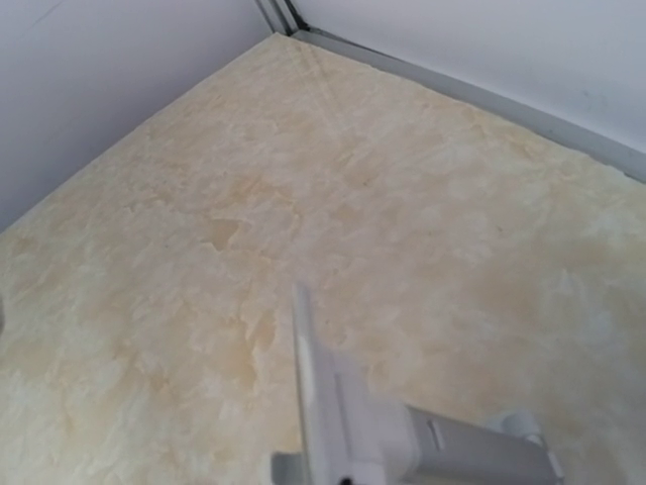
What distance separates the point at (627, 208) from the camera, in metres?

0.229m

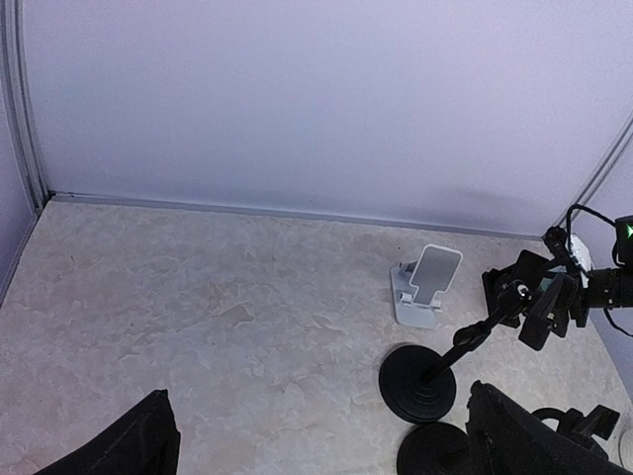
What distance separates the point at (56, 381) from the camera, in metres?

0.293m

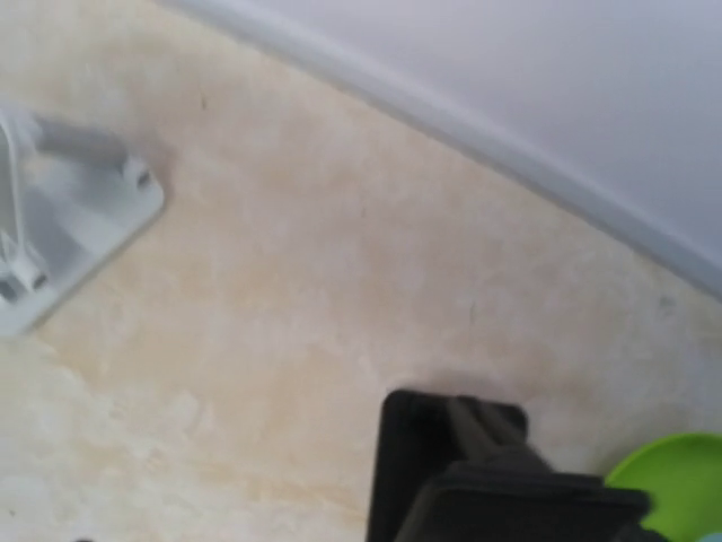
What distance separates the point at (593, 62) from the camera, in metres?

0.273m

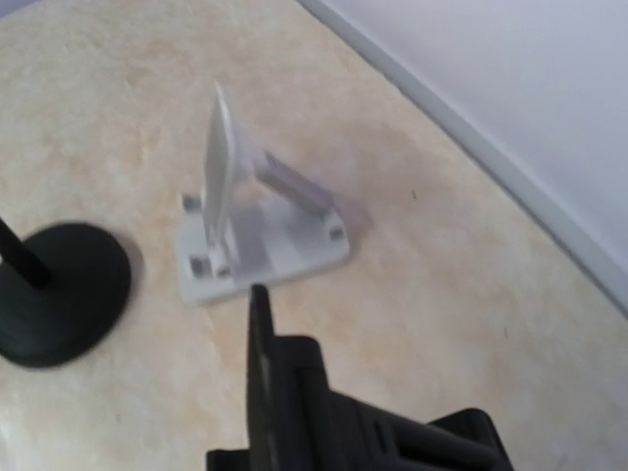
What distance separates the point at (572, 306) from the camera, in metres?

0.275m

